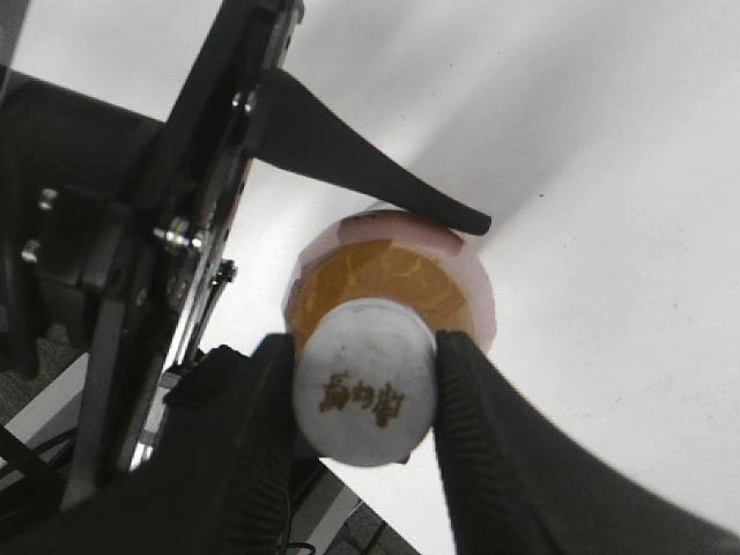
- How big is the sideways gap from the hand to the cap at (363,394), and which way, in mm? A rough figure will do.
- 1 millimeter left.
